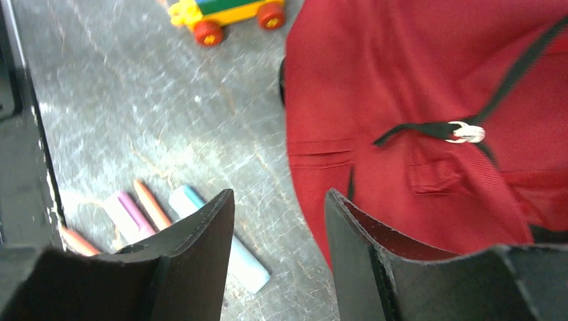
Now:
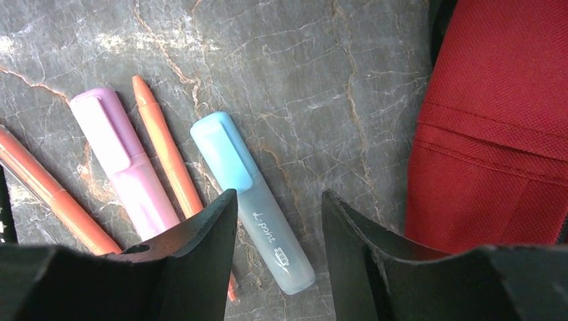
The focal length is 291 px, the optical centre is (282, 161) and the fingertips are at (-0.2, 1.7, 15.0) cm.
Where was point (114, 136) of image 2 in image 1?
[129, 215]
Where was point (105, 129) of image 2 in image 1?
[123, 213]
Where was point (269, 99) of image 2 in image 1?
[211, 170]
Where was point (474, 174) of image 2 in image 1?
[318, 174]
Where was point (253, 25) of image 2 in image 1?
[192, 133]
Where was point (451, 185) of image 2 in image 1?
[310, 184]
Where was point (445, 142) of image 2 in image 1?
[301, 162]
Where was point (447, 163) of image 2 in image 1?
[305, 173]
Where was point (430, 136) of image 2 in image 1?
[294, 161]
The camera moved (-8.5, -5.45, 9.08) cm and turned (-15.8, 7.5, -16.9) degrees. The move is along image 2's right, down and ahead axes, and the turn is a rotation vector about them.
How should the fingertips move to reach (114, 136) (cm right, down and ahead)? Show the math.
Match in image 1: (129, 215)
Lens distortion: small
With the camera's turn undone = (129, 215) rotated by (15.8, -7.5, 16.9) degrees = (77, 79)
Parallax in y = 79 − 136 = -57 px
Pixels from centre = 79 − 161 = -82 px
Depth = (focal length × move down − pixels from centre × move ahead) / parallax = (291 × (-5.45) − (-82) × 9.08) / (-57) = (-1585.95 − (-744.56)) / (-57) = -841.39 / (-57) = 14.8 cm
Right of the camera = (x − centre x) × depth / focal length = (114 − 282) × 14.8 / 291 = -8.5 cm
Down from the camera = (y − centre y) × depth / focal length = (136 − 161) × 14.8 / 291 = -1.3 cm
From the fingertips = (right, down, depth) − fingertips = (-8.5, -1.3, 14.8) − (-0.2, 1.7, 15.0) = (-8.3, -3.0, -0.2) cm
If I closed now, would that point be between the fingertips? no
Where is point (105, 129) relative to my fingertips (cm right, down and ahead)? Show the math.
Match in image 1: (123, 213)
Lens distortion: small
With the camera's turn undone = (123, 213) rotated by (15.8, -7.5, 16.9) degrees = (70, 75)
Parallax in y = 75 − 129 = -54 px
Pixels from centre = 75 − 161 = -86 px
Depth = (focal length × move down − pixels from centre × move ahead) / parallax = (291 × (-5.45) − (-86) × 9.08) / (-54) = (-1585.95 − (-780.88)) / (-54) = -805.07 / (-54) = 14.9 cm
Right of the camera = (x − centre x) × depth / focal length = (105 − 282) × 14.9 / 291 = -9.1 cm
Down from the camera = (y − centre y) × depth / focal length = (129 − 161) × 14.9 / 291 = -1.6 cm
From the fingertips = (right, down, depth) − fingertips = (-9.1, -1.6, 14.9) − (-0.2, 1.7, 15.0) = (-8.9, -3.3, -0.1) cm
If I closed now, would that point be between the fingertips? no
